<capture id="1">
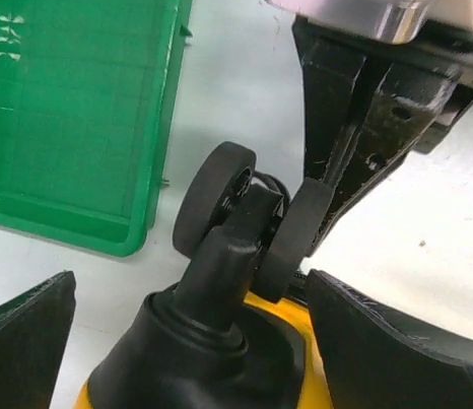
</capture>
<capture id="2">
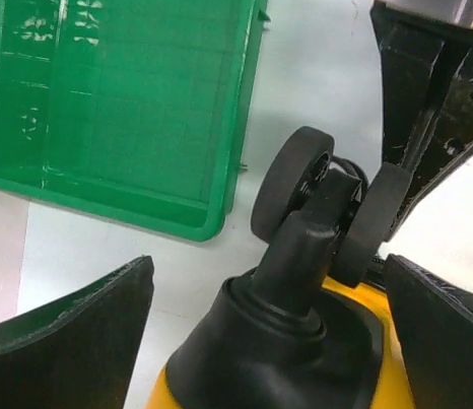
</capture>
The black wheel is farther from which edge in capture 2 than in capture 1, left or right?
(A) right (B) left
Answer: B
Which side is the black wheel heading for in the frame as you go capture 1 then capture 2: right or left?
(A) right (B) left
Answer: A
